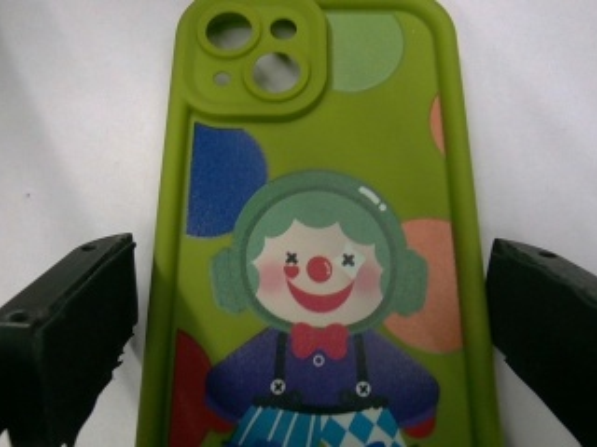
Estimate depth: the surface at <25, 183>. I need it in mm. Estimated at 106 mm.
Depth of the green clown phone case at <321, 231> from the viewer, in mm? Close to 93 mm.
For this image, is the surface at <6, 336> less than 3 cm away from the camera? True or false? false
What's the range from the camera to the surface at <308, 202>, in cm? Roughly 9.1 cm from the viewpoint.
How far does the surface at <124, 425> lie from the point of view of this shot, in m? Approximately 0.092 m.
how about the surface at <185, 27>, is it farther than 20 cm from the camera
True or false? false
